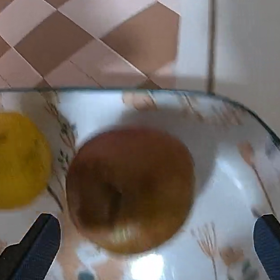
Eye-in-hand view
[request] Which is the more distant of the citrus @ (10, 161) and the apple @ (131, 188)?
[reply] The citrus.
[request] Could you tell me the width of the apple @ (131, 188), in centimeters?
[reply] 5.9 centimeters.
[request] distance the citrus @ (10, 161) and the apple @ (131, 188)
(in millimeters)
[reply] 72 millimeters.
